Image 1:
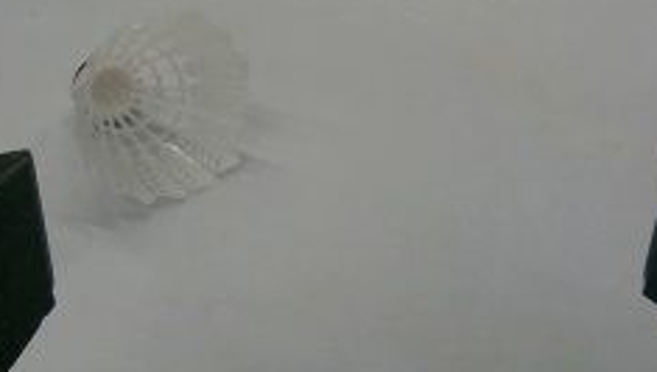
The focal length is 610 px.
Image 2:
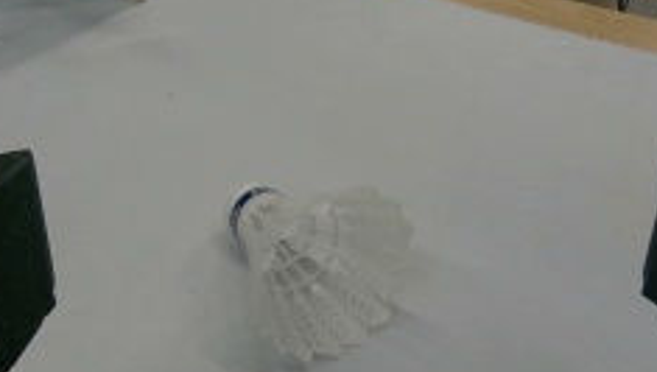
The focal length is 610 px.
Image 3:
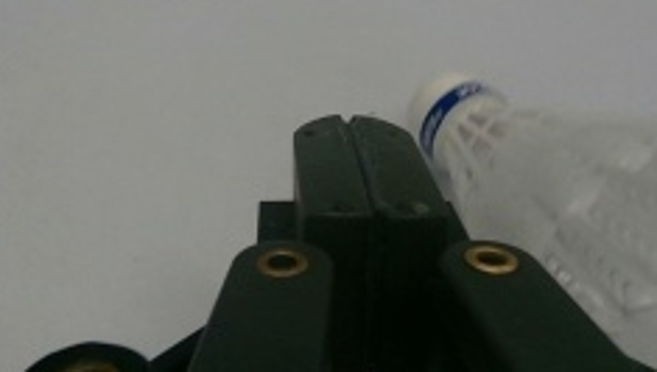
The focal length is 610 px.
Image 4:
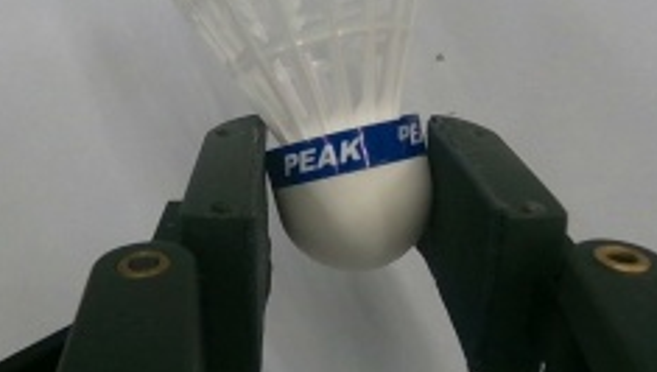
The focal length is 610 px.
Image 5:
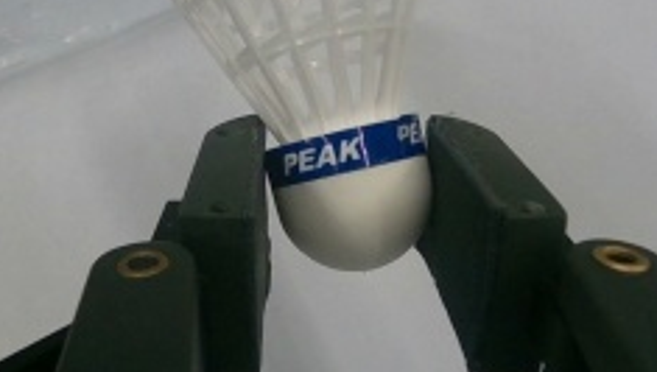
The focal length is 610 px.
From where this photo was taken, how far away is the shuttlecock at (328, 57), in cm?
9.7 centimetres.
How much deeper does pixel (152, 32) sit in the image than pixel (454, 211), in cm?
15.0 centimetres.
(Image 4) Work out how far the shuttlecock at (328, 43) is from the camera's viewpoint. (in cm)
9.9 centimetres.
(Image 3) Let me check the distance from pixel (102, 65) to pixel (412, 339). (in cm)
16.9 centimetres.
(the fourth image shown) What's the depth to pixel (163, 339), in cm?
6.2 centimetres.
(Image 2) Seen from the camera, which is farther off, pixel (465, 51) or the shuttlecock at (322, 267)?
Pixel (465, 51).
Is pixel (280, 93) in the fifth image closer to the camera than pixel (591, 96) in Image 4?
Yes.
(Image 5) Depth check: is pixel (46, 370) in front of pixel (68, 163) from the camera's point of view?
Yes.
